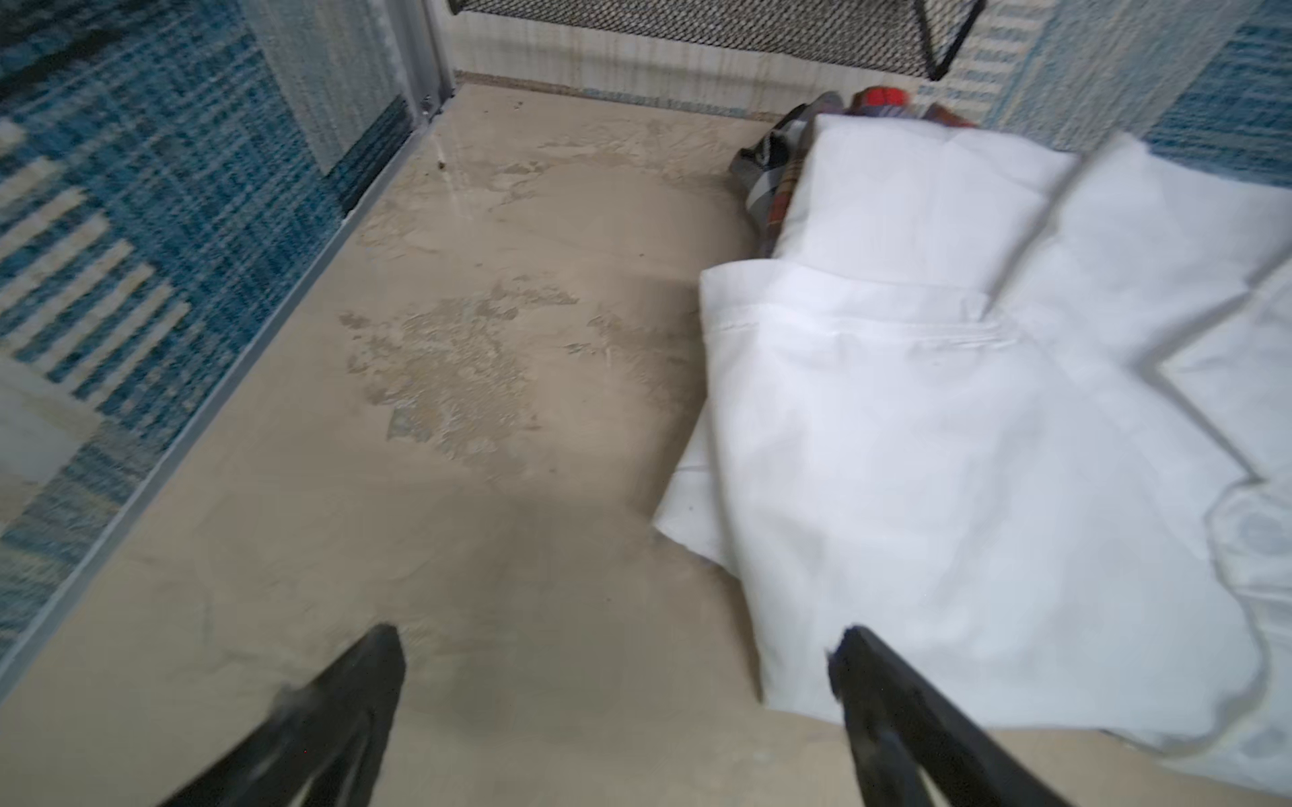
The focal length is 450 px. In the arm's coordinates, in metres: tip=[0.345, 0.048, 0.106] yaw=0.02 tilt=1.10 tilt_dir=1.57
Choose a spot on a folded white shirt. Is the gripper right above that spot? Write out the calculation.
Folded white shirt: pixel (945, 454)
Spot straight below the gripper: (624, 691)
Offset right in the image ≈ 0.115 m
Offset up in the image ≈ 0.064 m
Image right, in the arm's axes = (cos(yaw), sin(yaw)) = (cos(0.02), sin(0.02)) = (1.000, 0.020)
Image up, in the arm's axes = (-sin(yaw), cos(yaw)) = (-0.020, 1.000)
Move = offset right · image right + offset up · image up = 0.115 · (1.000, 0.020) + 0.064 · (-0.020, 1.000) = (0.114, 0.066) m
Goal = tip + move = (0.345, 0.048) + (0.114, 0.066) = (0.459, 0.114) m
Distance to move = √(0.114² + 0.066²) = 0.132 m
Lined up (within 0.02 m)? 0.132 ≥ 0.02, so no
